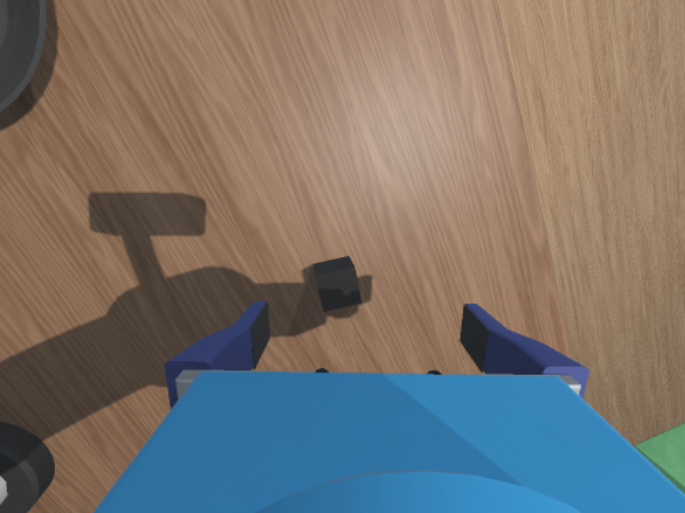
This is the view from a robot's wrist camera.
| closer: the cube @ (337, 283) or the spot at (607, 374) | The cube @ (337, 283). |
| the spot at (680, 435) distance to camera | 134.6 cm. |
| camera depth of the spot at (85, 287) | 23.1 cm. |
| more distant of the spot at (352, 62) / the spot at (104, 491) | The spot at (104, 491). |
| depth at the spot at (561, 245) | 107.1 cm. |
| range to the spot at (425, 188) | 24.4 cm. |
